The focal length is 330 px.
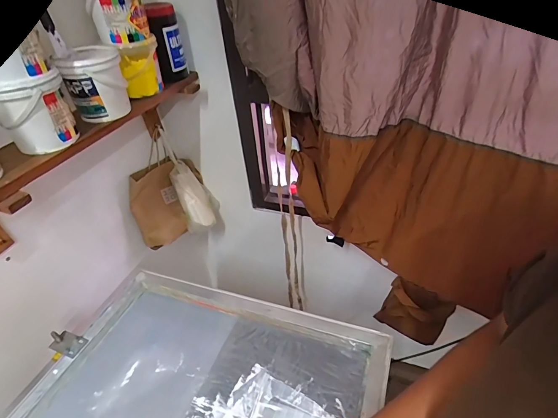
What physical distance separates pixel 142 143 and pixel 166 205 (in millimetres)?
212

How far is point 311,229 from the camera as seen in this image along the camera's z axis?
1.175 metres

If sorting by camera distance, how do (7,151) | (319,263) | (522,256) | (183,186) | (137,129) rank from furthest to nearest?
(319,263) > (183,186) > (137,129) > (522,256) > (7,151)

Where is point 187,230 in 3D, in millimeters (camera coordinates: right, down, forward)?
(-320, 75, 1174)

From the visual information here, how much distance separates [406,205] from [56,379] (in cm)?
90.9

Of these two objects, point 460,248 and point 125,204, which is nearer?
point 460,248

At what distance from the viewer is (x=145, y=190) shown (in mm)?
1025

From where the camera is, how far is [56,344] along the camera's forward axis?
2.479 ft

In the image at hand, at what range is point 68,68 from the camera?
25.00 inches

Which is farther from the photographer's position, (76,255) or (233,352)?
(76,255)

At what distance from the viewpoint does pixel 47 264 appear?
0.859 metres

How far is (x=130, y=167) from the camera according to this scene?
1034mm

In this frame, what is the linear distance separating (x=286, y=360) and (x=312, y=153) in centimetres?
53.6

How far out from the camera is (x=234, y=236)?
4.453 feet

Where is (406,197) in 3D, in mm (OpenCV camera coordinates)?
(339, -29, 887)

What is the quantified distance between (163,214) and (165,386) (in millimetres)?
567

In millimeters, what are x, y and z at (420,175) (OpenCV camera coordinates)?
(350, -82, 828)

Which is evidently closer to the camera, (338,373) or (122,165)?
(338,373)

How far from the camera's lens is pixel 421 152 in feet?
2.556

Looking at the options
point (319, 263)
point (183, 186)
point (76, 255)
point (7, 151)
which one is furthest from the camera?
point (319, 263)

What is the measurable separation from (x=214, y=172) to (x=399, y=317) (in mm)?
790

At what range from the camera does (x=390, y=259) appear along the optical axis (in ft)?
3.170

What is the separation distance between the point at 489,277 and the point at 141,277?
85.5 cm
